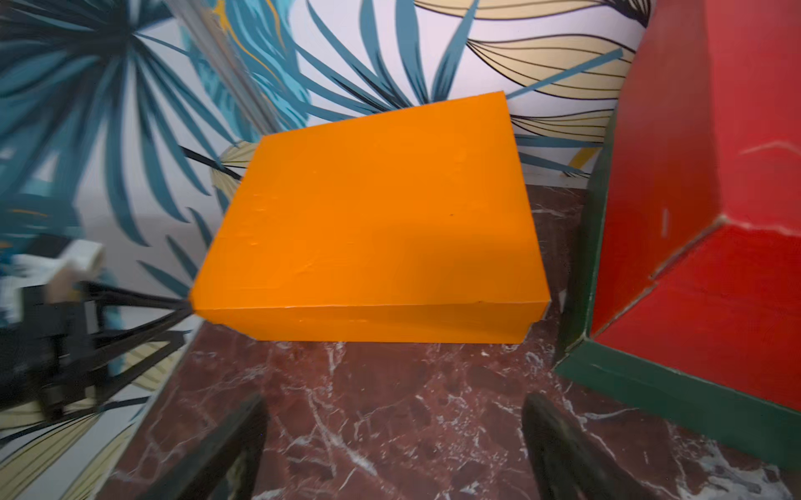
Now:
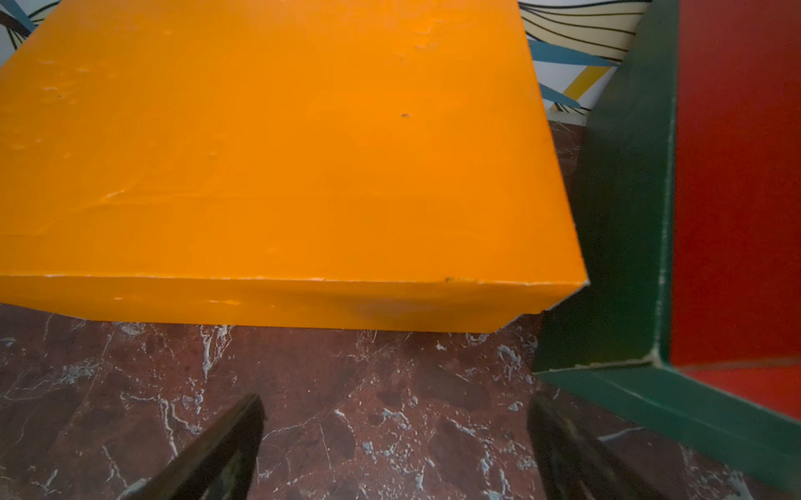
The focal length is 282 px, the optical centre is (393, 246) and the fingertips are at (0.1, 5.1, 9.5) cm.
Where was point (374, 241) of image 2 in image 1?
[440, 284]
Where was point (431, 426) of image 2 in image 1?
[481, 406]
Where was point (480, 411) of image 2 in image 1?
[515, 396]
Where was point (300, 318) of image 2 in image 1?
[393, 332]
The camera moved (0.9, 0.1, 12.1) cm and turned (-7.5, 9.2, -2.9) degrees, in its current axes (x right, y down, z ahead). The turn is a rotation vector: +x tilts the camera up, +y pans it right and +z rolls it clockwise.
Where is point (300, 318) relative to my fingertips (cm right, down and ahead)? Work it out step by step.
In image 1: (393, 332)
Lens distortion: small
Corrected for the turn = (393, 332) rotated by (7.5, -9.2, 2.9) degrees = (345, 293)
Shift in x = 345 − 300 = 45 px
Pixels from centre = 345 − 393 = -48 px
Depth = (focal length × move right − pixels from centre × move ahead) ÷ shift = (282 × 0.9 − (-48) × 12.1) ÷ 45 = (253.8 − (-580.8)) ÷ 45 = 834.6 ÷ 45 = 18.5 cm
Right of the camera ≈ -6.2 cm
Down from the camera ≈ 4.4 cm
Offset = (right, down, depth) − fingertips = (-6.2, 4.4, 18.5) − (0.1, 5.1, 9.5) = (-6.3, -0.7, 9.0) cm
Between the fingers? no
